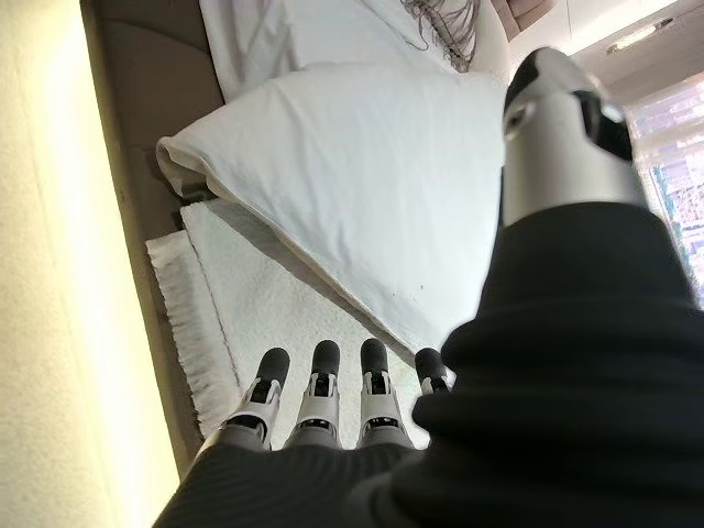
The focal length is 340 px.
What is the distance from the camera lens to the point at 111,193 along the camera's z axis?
0.455 meters

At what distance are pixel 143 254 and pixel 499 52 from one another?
164.1 centimetres

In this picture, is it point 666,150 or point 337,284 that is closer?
point 337,284

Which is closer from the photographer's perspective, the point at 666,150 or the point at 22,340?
the point at 22,340

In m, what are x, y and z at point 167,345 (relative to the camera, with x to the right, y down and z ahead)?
(-0.227, 0.091, 0.418)

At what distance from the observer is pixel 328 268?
383 millimetres

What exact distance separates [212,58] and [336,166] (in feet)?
1.068

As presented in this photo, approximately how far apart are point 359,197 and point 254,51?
309mm

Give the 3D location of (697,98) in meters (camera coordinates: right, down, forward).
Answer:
(2.376, -1.201, 2.288)

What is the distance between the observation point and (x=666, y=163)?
2.476 meters

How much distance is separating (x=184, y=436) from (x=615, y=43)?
2.948 metres

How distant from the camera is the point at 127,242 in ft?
1.461

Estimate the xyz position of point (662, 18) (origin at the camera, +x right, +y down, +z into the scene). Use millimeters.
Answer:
(1791, -1472, 1907)

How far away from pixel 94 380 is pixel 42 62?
1.614ft

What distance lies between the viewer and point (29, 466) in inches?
16.50

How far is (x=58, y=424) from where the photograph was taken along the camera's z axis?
44.8 cm

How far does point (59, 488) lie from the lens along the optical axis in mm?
431

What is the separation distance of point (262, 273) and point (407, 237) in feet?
0.595

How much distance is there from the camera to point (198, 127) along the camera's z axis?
1.213 ft

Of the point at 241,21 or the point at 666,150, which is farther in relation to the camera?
the point at 666,150

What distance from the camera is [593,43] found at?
2.074 metres
